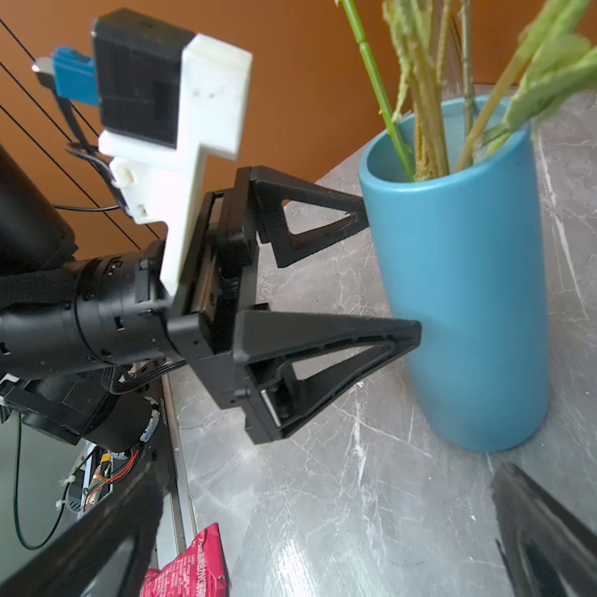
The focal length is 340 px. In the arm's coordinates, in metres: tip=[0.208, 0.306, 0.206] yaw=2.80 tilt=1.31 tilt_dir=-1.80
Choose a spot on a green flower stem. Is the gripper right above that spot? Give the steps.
Green flower stem: pixel (399, 142)
Going straight down, the gripper lands at: (441, 584)
Offset right in the image: about 0.050 m (measured in the arm's xy plane; from this camera angle, the point appears left of the landing spot)
Offset up in the image: about 0.129 m
Image right, in the arm's axes = (cos(yaw), sin(yaw)) = (cos(2.80), sin(2.80)) = (-0.942, 0.335)
Image up, in the arm's axes = (-sin(yaw), cos(yaw)) = (-0.335, -0.942)
Move = offset right * image right + offset up * image up = 0.050 * (-0.942, 0.335) + 0.129 * (-0.335, -0.942) = (-0.090, -0.105) m
Goal = tip + move = (0.208, 0.306) + (-0.090, -0.105) = (0.118, 0.201) m
Length of the move = sqrt((-0.090)^2 + (-0.105)^2) = 0.138 m
Lined up (within 0.02 m)? 0.138 >= 0.02, so no
